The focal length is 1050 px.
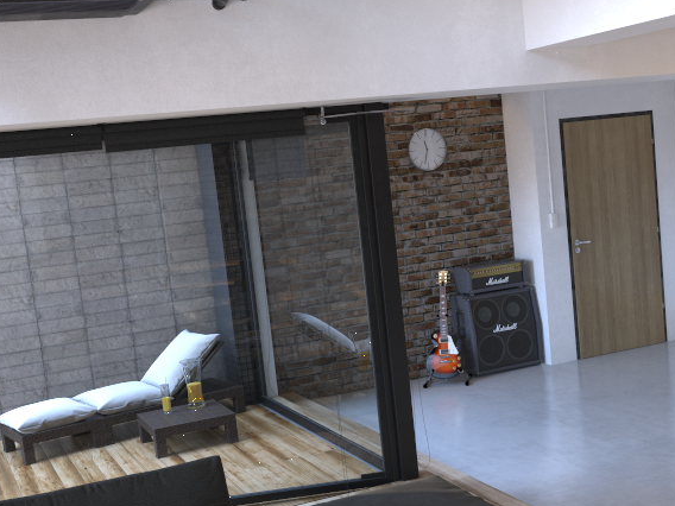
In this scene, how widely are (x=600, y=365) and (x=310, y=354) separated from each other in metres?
4.09

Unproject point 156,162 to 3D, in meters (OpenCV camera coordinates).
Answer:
(-0.93, -0.47, 5.50)

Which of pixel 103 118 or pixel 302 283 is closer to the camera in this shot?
pixel 103 118

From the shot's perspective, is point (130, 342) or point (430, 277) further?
point (430, 277)

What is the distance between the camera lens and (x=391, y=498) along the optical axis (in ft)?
14.1

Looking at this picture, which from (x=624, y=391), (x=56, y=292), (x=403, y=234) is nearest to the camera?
(x=56, y=292)

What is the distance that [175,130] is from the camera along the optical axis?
512 cm

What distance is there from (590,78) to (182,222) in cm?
224

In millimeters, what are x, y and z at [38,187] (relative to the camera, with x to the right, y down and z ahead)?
(-1519, -333, 5459)

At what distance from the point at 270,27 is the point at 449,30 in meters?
0.91

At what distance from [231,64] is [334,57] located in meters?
0.50

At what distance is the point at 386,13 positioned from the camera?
5.00 meters

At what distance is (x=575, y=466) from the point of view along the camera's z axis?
6.27 metres

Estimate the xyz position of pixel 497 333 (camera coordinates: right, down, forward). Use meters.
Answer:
(1.38, 0.69, 9.04)

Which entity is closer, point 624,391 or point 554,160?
point 624,391

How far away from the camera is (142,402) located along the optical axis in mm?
5593

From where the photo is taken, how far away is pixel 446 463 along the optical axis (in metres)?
6.62

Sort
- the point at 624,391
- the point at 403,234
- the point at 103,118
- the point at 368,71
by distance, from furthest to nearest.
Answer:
1. the point at 403,234
2. the point at 624,391
3. the point at 368,71
4. the point at 103,118

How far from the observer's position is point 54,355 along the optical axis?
553cm

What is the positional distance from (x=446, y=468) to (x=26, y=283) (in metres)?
2.60

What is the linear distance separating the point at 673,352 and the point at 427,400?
2.40 m

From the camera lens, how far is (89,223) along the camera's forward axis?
5498 millimetres

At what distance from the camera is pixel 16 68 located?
439cm
